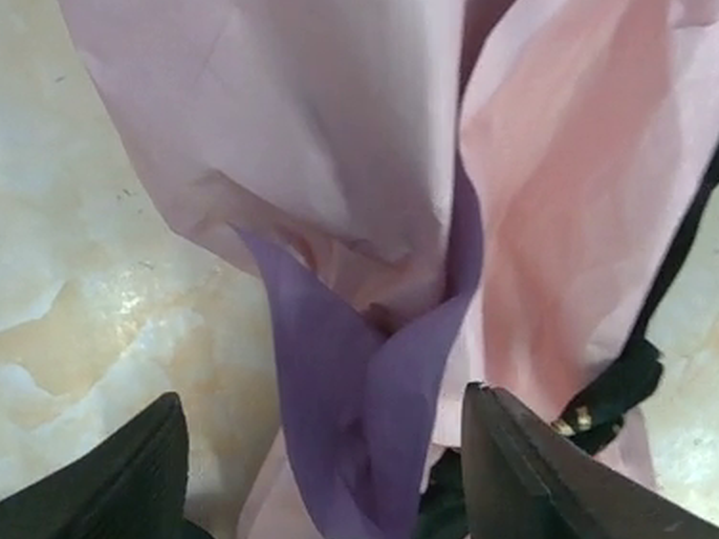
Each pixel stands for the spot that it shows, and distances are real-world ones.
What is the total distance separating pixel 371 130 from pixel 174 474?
2.53 inches

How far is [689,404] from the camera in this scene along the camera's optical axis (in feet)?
1.024

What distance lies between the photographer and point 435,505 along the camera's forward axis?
18.6 cm

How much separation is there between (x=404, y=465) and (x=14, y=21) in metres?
0.142

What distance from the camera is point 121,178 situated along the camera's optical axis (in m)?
0.216

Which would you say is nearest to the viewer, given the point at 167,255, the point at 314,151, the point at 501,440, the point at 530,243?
the point at 501,440

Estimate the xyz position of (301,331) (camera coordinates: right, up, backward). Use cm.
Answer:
(-1.0, -1.1, -14.0)

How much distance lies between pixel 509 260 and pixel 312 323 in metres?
0.073

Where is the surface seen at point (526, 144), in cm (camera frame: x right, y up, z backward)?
(3.7, 2.8, -18.7)

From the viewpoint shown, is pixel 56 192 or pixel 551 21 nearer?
pixel 551 21

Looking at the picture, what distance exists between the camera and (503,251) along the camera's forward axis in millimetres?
199

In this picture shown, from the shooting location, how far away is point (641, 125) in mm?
177

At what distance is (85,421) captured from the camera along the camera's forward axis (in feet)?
0.757

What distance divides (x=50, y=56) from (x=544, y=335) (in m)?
0.138

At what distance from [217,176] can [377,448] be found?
5.6 centimetres

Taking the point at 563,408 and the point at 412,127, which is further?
the point at 563,408

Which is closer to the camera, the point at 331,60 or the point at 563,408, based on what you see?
the point at 331,60

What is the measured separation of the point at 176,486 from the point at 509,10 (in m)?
0.104

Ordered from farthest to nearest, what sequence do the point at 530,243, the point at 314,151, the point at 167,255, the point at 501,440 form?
the point at 167,255 > the point at 530,243 > the point at 314,151 > the point at 501,440

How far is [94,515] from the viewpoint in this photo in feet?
0.287

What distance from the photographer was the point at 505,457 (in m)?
0.115

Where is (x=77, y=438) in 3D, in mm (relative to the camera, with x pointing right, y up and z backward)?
(-81, -48, -231)

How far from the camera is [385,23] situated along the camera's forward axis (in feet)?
0.389
